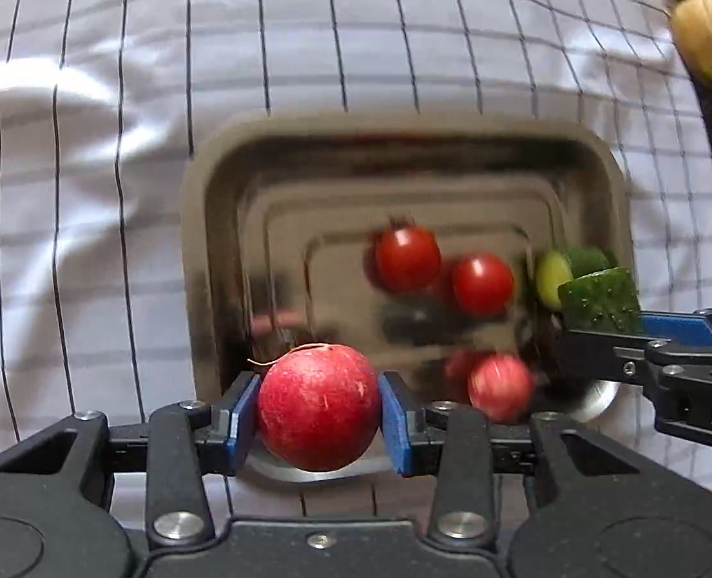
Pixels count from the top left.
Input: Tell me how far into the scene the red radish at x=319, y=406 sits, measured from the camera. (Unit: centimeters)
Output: It's about 13.0 cm away.
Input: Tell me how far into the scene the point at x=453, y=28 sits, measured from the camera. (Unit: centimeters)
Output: It's about 26.0 cm away.
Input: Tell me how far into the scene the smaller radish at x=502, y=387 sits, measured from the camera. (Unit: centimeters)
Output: It's about 24.4 cm away.
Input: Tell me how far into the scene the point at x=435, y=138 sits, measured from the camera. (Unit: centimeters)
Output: It's about 24.0 cm away.
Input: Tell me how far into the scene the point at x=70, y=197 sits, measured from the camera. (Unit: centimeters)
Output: It's about 22.6 cm away.
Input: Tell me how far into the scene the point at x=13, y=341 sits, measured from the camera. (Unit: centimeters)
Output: It's about 21.7 cm away.
